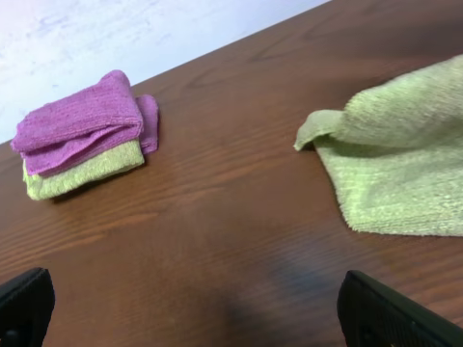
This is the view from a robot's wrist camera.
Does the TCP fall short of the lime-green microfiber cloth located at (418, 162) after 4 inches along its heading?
Yes

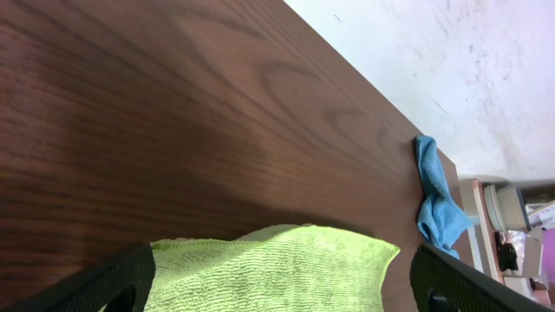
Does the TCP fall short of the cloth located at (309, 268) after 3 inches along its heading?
Yes

